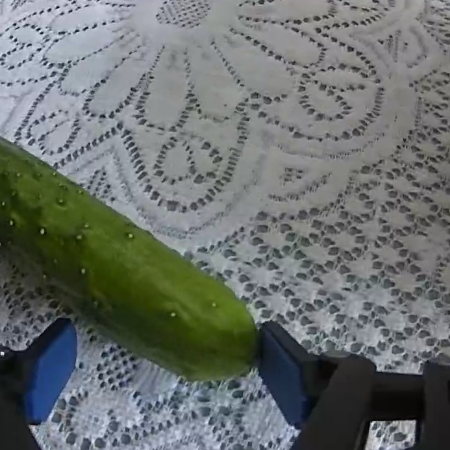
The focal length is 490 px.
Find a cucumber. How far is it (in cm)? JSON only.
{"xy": [179, 317], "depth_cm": 12.9}
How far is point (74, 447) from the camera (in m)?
0.16
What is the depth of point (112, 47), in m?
0.24
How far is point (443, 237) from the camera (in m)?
0.17
